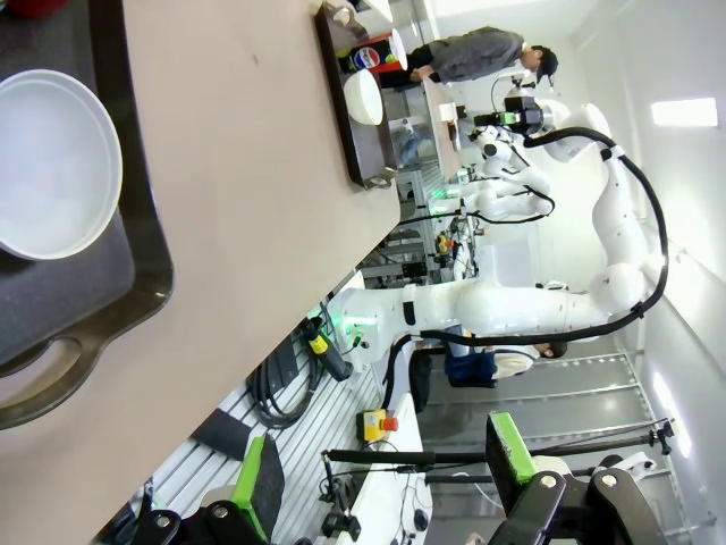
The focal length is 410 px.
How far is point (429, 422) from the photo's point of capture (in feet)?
11.583

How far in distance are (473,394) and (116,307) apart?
12.328 feet

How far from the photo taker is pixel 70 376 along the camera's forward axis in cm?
21.8

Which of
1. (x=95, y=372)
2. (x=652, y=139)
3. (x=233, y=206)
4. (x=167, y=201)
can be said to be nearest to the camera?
(x=95, y=372)

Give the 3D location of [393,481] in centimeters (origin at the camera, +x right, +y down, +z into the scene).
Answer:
(11.7, 60.0, 113.1)

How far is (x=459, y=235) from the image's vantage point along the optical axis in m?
2.976

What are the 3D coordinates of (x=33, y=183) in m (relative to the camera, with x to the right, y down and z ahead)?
(-0.215, -0.066, 0.211)

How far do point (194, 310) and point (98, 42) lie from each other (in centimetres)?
27.3

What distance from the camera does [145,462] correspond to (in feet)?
0.991

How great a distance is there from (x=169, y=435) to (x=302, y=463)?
22.82 inches

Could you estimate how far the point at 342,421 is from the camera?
1.040 metres

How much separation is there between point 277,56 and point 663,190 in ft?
11.583

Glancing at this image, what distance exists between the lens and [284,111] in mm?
584

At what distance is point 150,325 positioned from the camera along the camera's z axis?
1.090 feet

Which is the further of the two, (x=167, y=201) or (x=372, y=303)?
(x=372, y=303)

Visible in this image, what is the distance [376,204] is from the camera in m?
0.976

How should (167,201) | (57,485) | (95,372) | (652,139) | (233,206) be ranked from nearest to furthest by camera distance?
(57,485)
(95,372)
(167,201)
(233,206)
(652,139)

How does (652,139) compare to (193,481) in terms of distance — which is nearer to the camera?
(193,481)

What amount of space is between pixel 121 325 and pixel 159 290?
0.048 metres

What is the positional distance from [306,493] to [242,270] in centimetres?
61.6

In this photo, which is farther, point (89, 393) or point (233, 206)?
point (233, 206)

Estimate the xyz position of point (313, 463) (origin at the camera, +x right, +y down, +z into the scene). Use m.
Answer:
(-0.094, 0.423, 0.890)

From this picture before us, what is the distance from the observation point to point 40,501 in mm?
195
